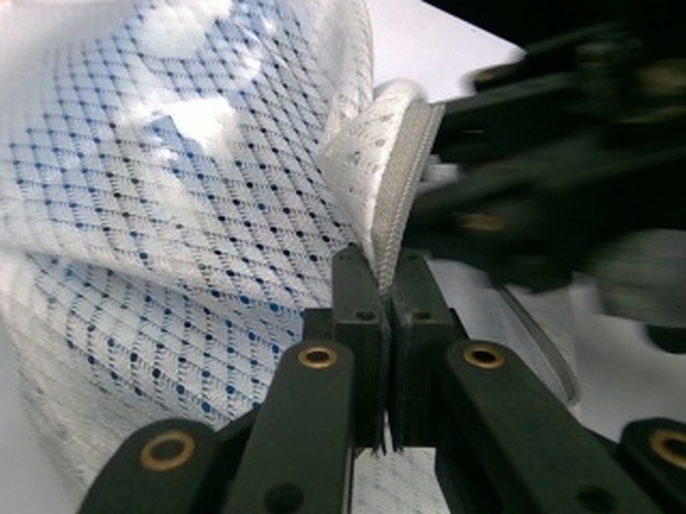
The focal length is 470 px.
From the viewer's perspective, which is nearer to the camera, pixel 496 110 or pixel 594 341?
pixel 496 110

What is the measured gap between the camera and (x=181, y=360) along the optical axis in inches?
5.57

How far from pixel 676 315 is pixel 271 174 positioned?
4.80 inches

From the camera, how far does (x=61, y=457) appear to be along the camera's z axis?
0.129 m

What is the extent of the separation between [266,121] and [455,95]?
0.188 meters

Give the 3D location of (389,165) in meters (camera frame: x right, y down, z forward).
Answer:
(0.011, -0.023, 0.117)

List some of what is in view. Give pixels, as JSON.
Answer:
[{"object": "mesh bag", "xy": [172, 183]}]

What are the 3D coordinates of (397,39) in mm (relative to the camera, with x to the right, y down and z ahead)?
(41, -166, 353)

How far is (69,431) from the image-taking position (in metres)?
0.128

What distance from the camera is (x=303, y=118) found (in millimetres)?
168

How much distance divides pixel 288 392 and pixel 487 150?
0.363 feet

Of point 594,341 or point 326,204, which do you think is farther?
point 594,341

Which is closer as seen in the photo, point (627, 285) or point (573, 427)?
point (573, 427)

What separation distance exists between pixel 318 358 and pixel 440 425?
23 mm

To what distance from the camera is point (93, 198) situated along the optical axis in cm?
15.8

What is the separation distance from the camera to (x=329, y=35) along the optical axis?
0.176 metres

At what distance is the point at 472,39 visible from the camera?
0.374 metres

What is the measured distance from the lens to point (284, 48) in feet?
0.568
